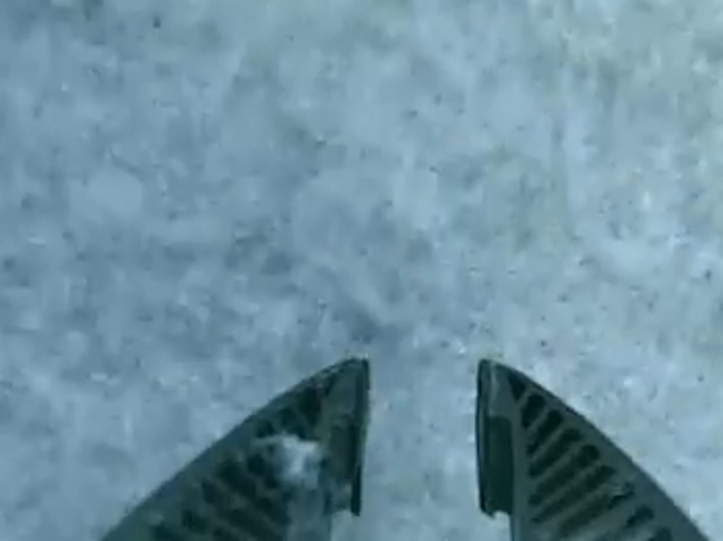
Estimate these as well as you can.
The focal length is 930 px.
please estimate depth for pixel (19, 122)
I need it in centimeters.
Estimated at 13.6 centimeters.
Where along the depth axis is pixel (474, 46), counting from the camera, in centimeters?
That's 13.6 centimeters.
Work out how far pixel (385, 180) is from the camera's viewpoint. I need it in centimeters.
I'd estimate 13.6 centimeters.
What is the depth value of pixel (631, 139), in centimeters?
Roughly 13.5 centimeters from the viewpoint.
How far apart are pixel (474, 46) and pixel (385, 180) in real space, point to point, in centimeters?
I get 2.4 centimeters.
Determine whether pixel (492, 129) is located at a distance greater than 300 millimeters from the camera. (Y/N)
N
